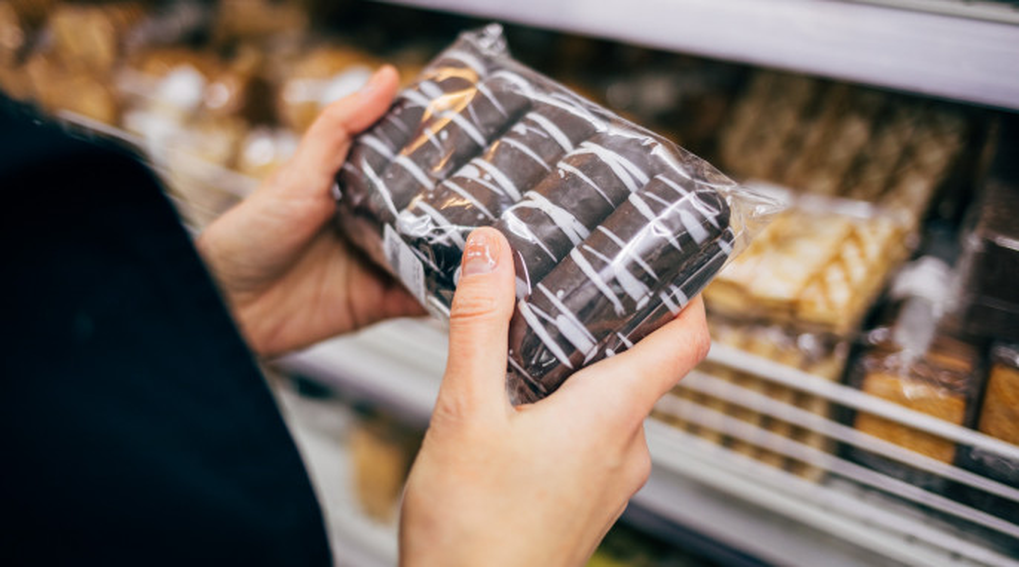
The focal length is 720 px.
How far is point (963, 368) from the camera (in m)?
0.296
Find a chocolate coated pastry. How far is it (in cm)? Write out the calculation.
Pixel: (615, 278)
Edge pixels: (513, 370), (713, 190)
Size in the image = sqrt((713 - 513)**2 + (370 - 190)**2) = 269 px
Actual size ~ 9.0 cm
Depth = focal length * actual size / size in the image = 720 * 9.0 / 269 = 24.1 cm
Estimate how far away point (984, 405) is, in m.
0.283
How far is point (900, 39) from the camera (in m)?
0.254
